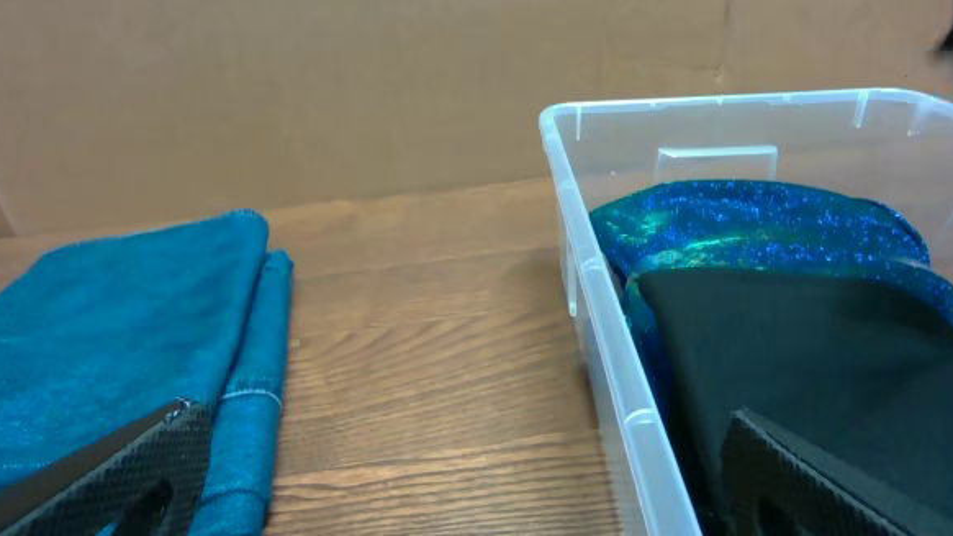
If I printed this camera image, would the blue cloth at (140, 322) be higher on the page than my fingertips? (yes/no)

Yes

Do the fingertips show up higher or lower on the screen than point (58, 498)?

Higher

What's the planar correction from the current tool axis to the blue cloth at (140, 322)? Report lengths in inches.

8.3 to the left; 5.0 down

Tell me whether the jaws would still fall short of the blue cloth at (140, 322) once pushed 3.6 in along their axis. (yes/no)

Yes

